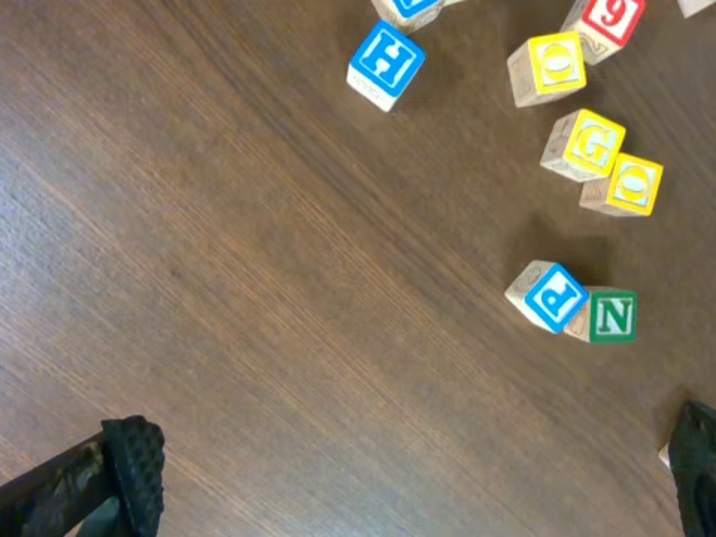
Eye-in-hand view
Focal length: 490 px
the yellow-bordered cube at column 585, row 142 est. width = 3.8 cm
